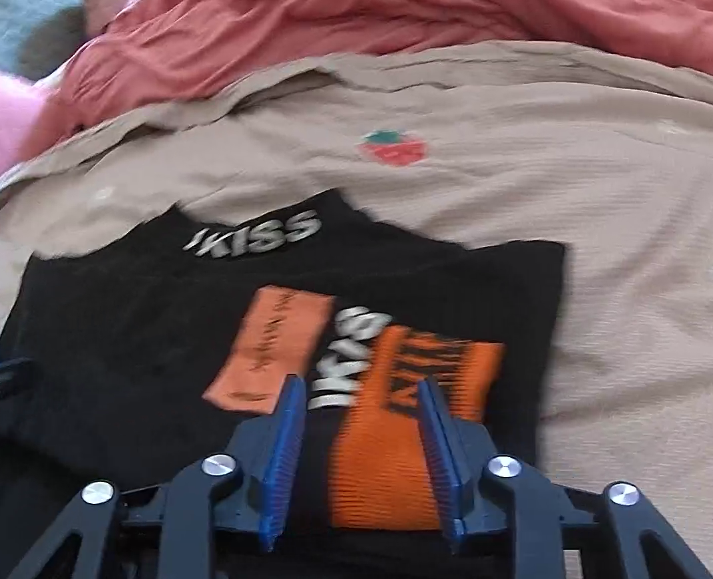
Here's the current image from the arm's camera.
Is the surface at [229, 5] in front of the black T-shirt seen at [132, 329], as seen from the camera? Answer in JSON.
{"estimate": false}
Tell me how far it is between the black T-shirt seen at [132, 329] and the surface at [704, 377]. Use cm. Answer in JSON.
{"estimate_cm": 30.9}
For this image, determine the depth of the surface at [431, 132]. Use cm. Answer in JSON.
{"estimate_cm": 31.8}
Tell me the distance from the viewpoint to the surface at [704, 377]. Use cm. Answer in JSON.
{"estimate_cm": 14.3}
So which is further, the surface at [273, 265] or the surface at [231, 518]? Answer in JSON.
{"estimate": "surface at [273, 265]"}
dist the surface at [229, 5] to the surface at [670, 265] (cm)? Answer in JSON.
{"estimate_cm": 54.2}
